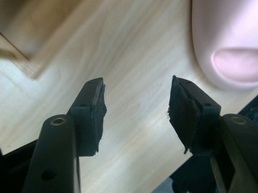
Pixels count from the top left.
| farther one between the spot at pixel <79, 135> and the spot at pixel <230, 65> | The spot at pixel <230, 65>. |
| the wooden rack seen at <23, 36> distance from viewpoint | 26.6 cm. |
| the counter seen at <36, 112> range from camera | 28.3 cm. |
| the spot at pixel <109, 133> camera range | 29.0 cm. |
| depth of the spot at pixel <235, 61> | 25.7 cm. |
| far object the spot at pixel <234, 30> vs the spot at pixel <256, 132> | The spot at pixel <234, 30>. |
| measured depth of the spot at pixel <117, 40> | 27.0 cm. |
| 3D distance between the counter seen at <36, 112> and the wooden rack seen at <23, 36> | 12.2 cm. |
